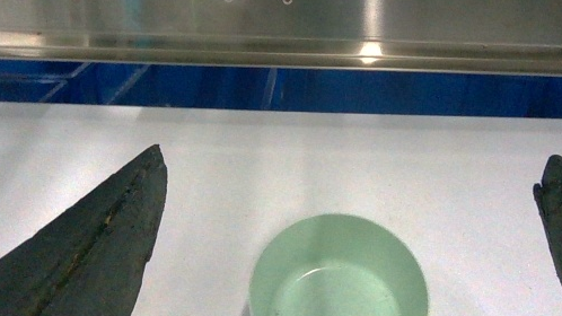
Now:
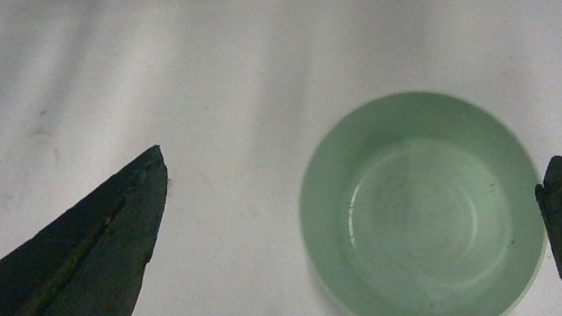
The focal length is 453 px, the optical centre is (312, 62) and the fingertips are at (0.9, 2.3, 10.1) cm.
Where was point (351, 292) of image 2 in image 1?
out of view
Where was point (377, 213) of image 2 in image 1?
out of view
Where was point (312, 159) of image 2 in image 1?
[259, 257]
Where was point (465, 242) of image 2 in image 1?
out of view
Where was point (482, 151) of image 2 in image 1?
[382, 270]
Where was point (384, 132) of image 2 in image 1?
[308, 250]
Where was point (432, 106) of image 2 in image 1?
[350, 229]
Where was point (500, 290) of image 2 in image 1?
out of view
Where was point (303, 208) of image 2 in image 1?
[250, 294]
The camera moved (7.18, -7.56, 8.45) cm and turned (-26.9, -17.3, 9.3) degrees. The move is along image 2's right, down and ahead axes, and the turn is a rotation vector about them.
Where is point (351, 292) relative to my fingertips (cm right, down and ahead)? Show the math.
Match in image 1: out of view, so can't triangulate
Estimated depth ≈ 22.6 cm
Right of the camera = (x − centre x) × depth ÷ focal length = (351 − 312) × 22.6 ÷ 453 = 1.9 cm
Down from the camera = (y − centre y) × depth ÷ focal length = (292 − 62) × 22.6 ÷ 453 = 11.5 cm
Offset = (right, down, depth) − fingertips = (1.9, 11.5, 22.6) − (0.9, 2.3, 10.1) = (1.0, 9.2, 12.5) cm
Between the fingers? no
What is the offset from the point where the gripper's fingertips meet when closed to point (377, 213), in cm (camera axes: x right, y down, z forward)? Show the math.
Match in image 1: out of view, so can't triangulate
Estimated depth ≈ 25.9 cm
Right of the camera = (x − centre x) × depth ÷ focal length = (377 − 312) × 25.9 ÷ 453 = 3.7 cm
Down from the camera = (y − centre y) × depth ÷ focal length = (213 − 62) × 25.9 ÷ 453 = 8.6 cm
Offset = (right, down, depth) − fingertips = (3.7, 8.6, 25.9) − (0.9, 2.3, 10.1) = (2.8, 6.3, 15.8) cm
Between the fingers? no
